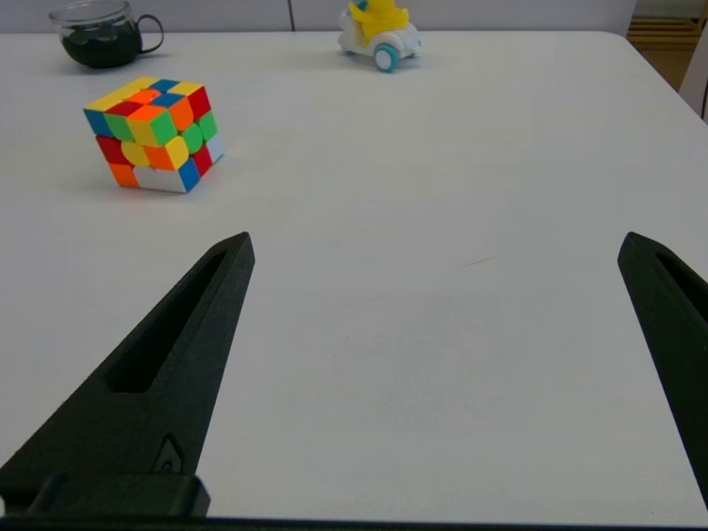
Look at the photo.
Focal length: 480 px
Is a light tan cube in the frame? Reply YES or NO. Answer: NO
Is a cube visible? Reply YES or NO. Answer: YES
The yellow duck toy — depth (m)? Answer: 0.533 m
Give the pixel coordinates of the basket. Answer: not found
